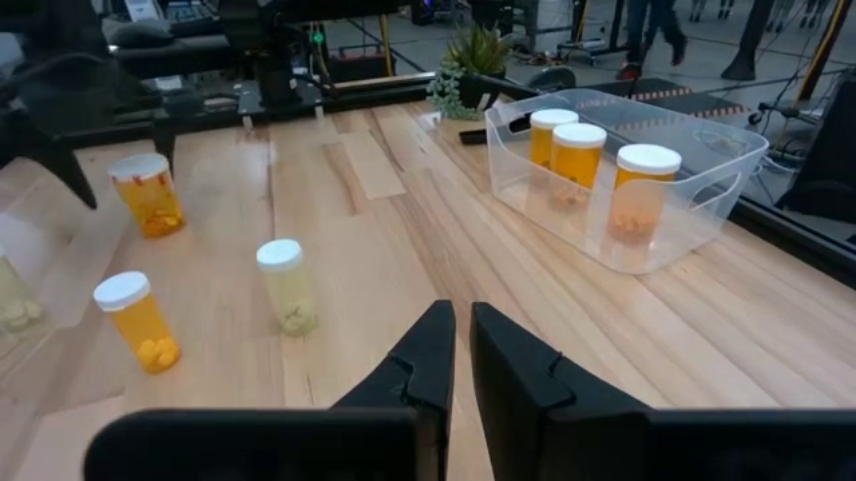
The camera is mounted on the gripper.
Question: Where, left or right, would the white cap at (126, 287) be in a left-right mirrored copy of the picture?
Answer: Right

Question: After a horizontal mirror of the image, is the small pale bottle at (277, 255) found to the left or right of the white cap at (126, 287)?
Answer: Left

